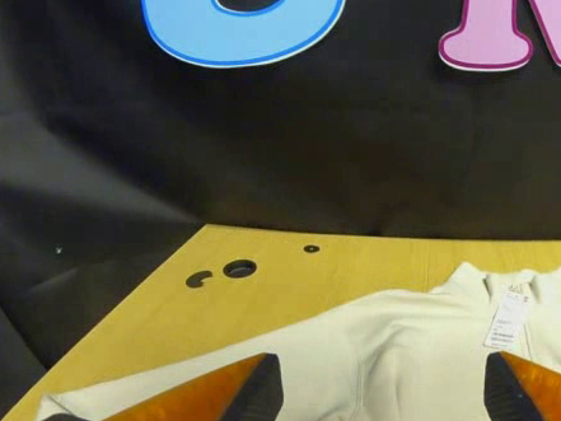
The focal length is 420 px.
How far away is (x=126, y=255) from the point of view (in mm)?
746

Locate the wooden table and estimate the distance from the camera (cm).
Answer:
(339, 255), 60.9 cm

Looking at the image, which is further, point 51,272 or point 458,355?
point 51,272

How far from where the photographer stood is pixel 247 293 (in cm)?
54.3

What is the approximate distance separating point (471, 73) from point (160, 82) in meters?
0.433

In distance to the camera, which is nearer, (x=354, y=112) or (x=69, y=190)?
(x=354, y=112)

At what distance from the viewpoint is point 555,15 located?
1.100 feet

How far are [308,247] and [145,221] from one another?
315 millimetres

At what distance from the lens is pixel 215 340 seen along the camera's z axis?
45.9 cm

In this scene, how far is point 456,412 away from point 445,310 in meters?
0.154

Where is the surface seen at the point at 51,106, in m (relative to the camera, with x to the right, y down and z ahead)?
(-0.427, -0.193, 0.630)

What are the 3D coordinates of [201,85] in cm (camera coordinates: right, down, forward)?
(-11.9, -19.4, 54.8)

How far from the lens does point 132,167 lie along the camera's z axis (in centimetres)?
67.6

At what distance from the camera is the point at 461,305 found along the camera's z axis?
1.444ft

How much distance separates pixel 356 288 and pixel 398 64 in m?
0.332

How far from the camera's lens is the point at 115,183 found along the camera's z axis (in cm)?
70.2

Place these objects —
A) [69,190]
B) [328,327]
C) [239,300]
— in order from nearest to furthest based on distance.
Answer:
[328,327], [239,300], [69,190]

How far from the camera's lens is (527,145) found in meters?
0.462
